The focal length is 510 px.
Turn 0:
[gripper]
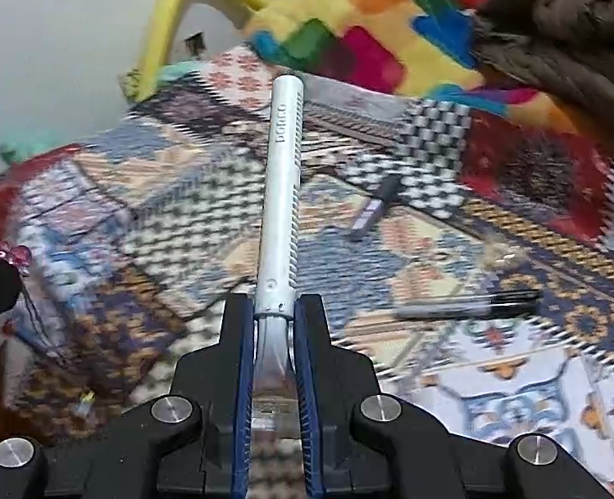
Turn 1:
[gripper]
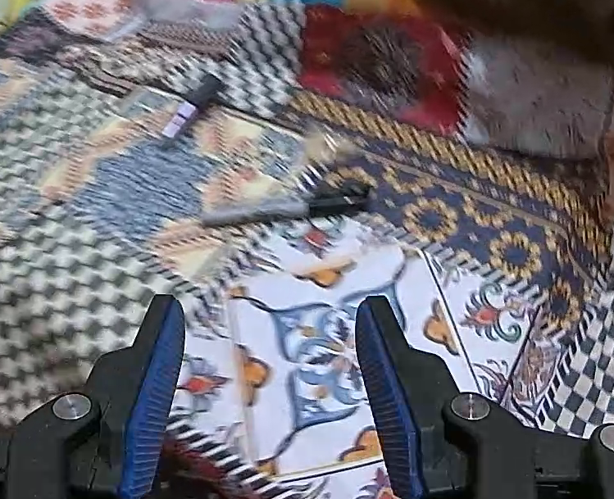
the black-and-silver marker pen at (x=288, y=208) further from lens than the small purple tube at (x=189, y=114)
No.
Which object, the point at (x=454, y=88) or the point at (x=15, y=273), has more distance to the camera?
The point at (x=454, y=88).
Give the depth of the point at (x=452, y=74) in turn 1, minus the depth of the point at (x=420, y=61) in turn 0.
-267 mm.
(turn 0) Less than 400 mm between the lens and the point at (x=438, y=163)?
No.
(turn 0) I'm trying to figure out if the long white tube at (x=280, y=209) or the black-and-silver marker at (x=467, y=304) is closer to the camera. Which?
The long white tube.
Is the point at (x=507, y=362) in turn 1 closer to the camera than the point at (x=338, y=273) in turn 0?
Yes.
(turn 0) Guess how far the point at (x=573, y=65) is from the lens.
522 mm.
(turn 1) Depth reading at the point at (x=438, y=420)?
82 mm.
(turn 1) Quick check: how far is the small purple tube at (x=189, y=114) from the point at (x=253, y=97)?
71 mm.
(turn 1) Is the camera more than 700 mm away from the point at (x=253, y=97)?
No.
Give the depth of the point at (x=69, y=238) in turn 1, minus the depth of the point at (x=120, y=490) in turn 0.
334 mm.
